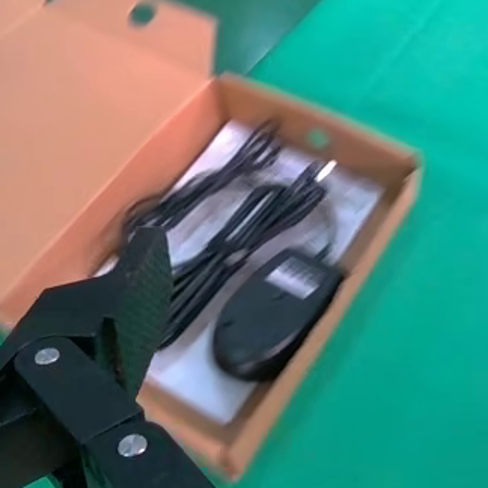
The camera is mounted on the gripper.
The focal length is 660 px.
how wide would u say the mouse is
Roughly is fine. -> About 51 mm.
